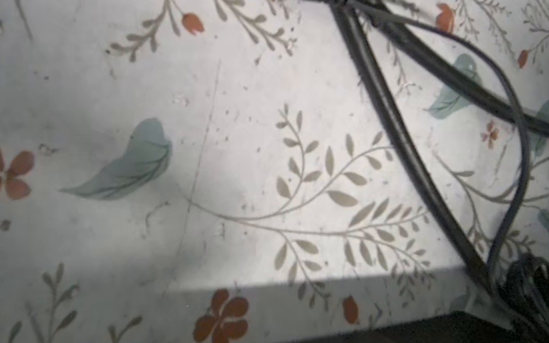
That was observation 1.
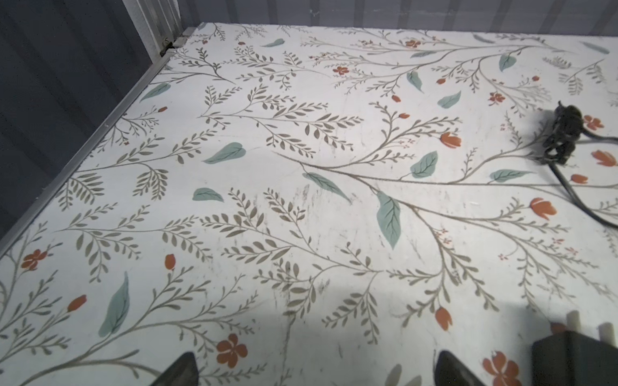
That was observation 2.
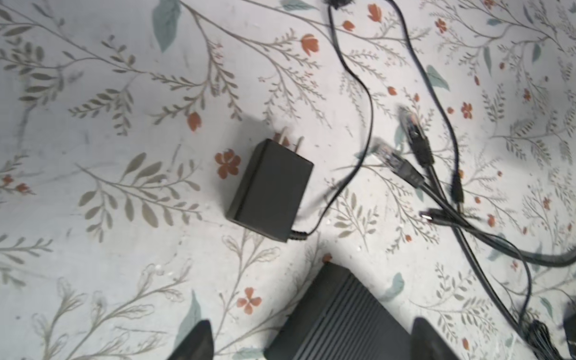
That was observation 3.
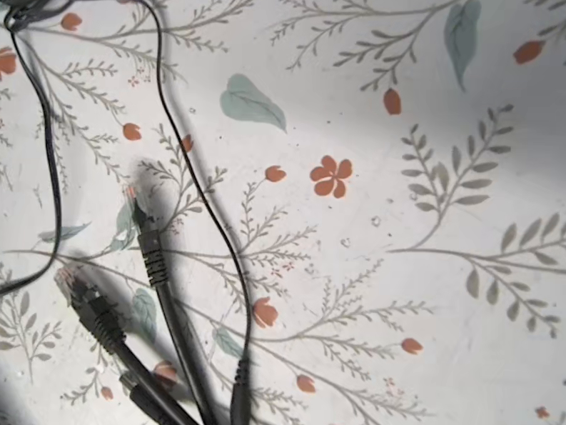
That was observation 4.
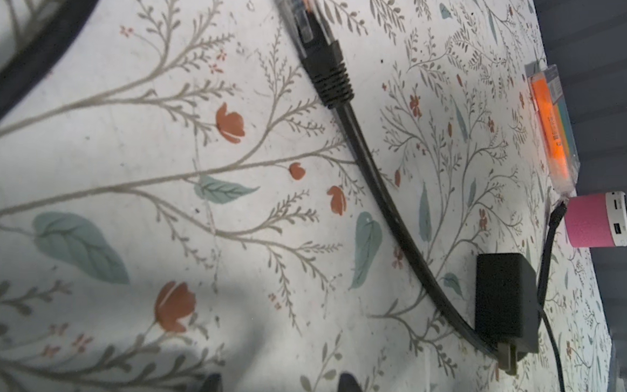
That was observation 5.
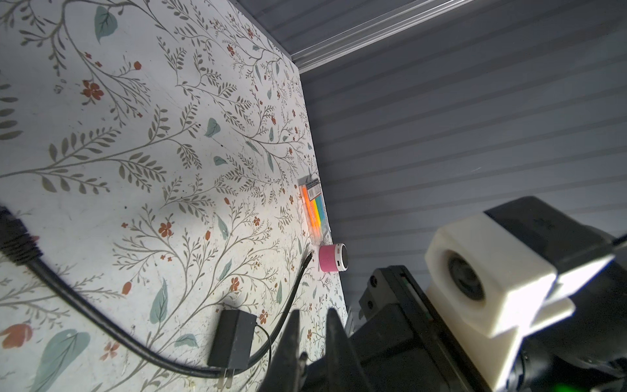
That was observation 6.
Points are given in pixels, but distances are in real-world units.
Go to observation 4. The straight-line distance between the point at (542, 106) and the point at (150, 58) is 0.16 metres.
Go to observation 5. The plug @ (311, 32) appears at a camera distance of 0.13 metres.
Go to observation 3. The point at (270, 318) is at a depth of 0.21 metres.
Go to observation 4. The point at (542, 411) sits 0.20 metres from the camera.
